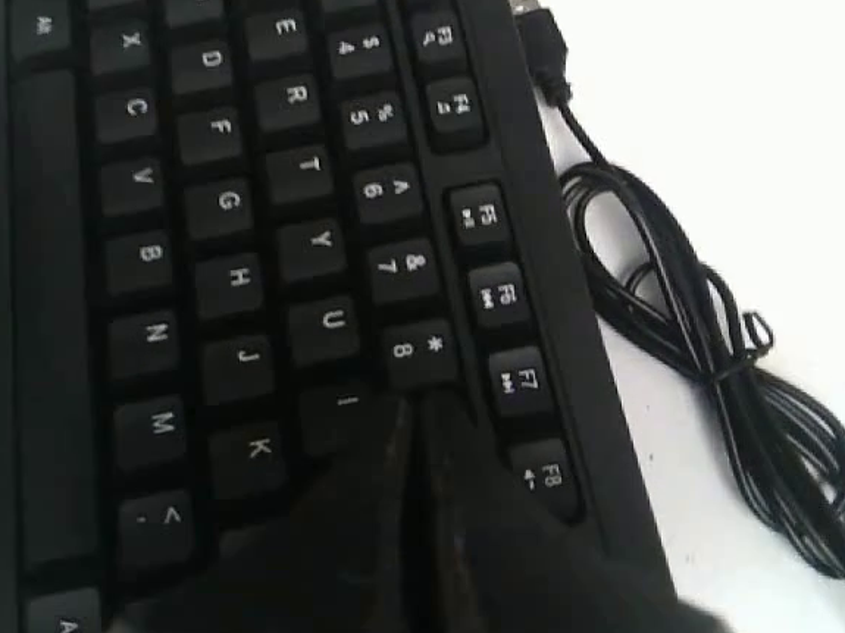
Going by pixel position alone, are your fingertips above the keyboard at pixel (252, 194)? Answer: No.
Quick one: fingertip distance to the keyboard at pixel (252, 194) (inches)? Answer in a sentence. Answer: The straight-line distance between the gripper tips and the keyboard is 3.1 inches.
